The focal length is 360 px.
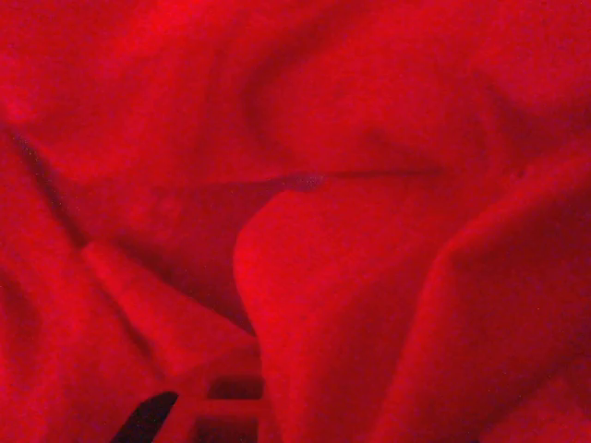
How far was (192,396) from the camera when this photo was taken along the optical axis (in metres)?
0.062

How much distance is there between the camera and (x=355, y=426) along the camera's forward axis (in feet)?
0.197

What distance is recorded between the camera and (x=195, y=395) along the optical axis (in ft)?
0.206

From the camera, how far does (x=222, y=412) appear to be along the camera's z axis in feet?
0.195

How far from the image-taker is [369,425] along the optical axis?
0.060m

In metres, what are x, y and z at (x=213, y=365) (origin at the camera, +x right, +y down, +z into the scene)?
(-0.016, 0.030, 0.073)

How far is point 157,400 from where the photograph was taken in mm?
61

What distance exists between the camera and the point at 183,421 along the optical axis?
56 millimetres

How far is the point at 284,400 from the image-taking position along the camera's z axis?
6.1cm

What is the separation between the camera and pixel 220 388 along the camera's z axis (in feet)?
0.231
